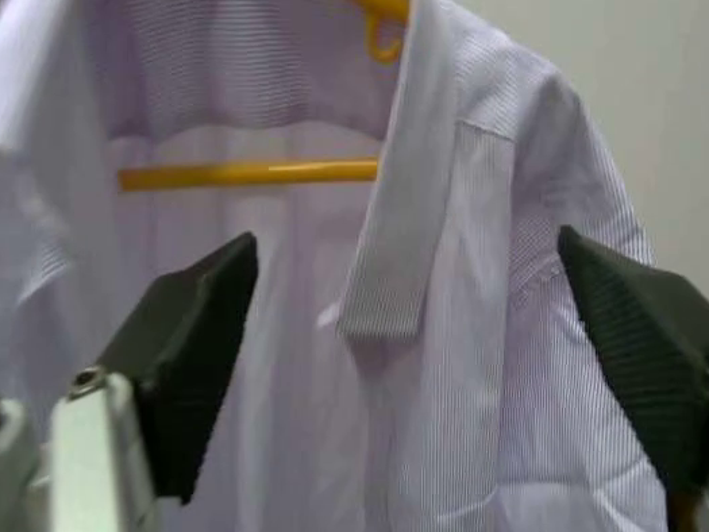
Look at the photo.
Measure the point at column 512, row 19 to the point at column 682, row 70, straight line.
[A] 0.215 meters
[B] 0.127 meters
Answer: A
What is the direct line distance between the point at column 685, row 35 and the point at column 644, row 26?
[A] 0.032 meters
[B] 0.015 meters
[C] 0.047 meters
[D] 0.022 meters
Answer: C
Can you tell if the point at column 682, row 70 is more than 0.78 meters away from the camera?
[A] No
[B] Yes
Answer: A
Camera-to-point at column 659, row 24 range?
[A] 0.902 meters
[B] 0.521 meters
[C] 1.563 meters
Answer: B
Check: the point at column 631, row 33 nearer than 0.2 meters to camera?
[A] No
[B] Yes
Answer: A
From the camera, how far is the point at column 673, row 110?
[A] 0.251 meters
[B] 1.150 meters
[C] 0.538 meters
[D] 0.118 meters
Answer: C
